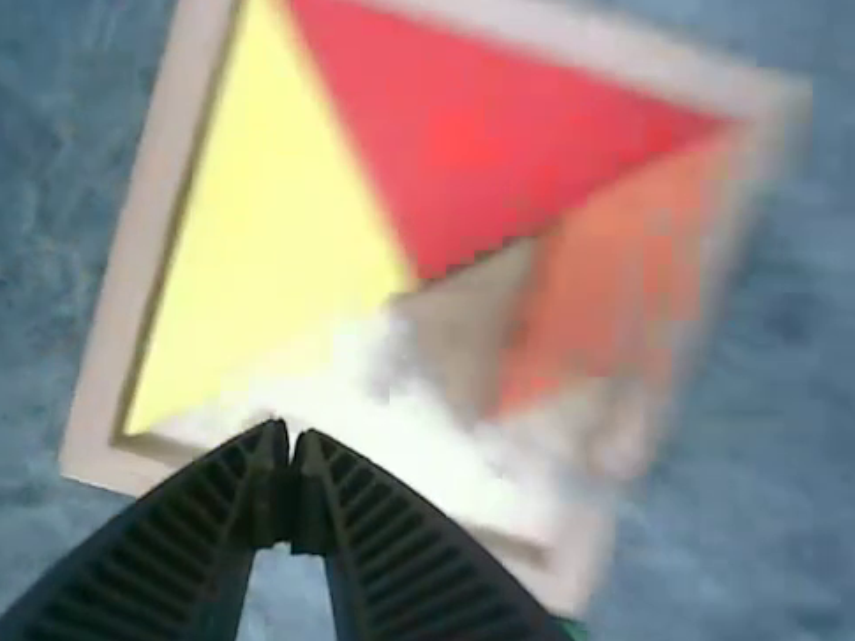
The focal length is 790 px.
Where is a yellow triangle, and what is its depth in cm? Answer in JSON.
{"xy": [288, 249], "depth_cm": 16.1}
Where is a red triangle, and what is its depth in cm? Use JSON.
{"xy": [483, 139], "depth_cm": 15.6}
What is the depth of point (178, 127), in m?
0.157
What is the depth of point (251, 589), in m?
0.188
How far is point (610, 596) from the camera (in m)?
0.187
